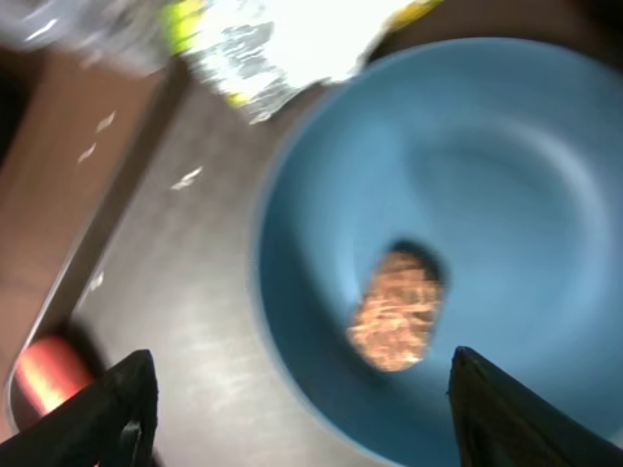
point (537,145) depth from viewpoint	21.9 cm
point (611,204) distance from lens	21.0 cm
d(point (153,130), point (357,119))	12.6 cm
